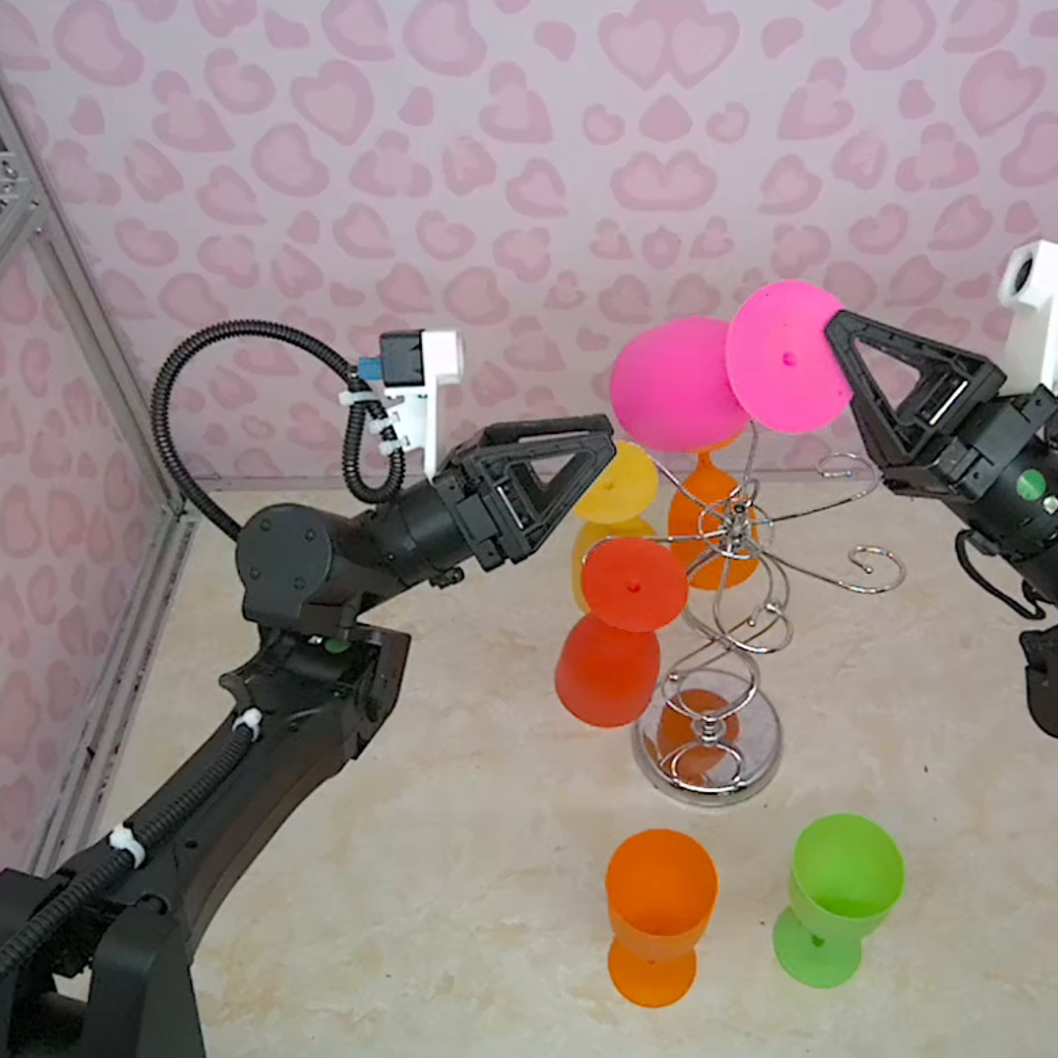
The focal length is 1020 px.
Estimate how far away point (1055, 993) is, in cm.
85.2
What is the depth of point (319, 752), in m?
0.579
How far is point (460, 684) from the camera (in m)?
1.046
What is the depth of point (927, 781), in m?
0.979
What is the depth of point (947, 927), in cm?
89.2
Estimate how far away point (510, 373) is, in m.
1.149
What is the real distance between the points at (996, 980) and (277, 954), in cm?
61.1
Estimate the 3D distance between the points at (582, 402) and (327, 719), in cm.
67.2
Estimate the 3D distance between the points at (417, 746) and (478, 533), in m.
0.475
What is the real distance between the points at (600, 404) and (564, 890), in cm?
55.1
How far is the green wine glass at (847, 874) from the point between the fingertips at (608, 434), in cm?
41.3
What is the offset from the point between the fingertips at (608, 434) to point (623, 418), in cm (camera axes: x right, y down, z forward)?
1.0, -1.5, 3.2
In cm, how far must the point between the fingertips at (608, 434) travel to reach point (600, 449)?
3.8
